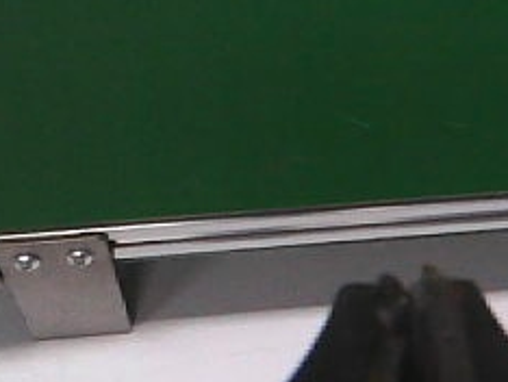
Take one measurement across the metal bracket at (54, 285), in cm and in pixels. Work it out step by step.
Physical span ≈ 3.2 cm
Edges: (12, 289), (116, 280)
Span in pixels = √((116 − 12)² + (289 − 280)²) = 104 px
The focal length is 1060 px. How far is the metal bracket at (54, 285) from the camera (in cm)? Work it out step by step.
Depth = focal length × physical span / span in pixels = 1060 × 3.2 / 104 = 32.6 cm
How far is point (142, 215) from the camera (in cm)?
32.7
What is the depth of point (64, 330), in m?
0.369
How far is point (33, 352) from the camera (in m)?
0.370
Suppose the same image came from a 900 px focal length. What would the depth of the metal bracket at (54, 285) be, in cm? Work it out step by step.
Depth = focal length × physical span / span in pixels = 900 × 3.2 / 104 = 27.7 cm
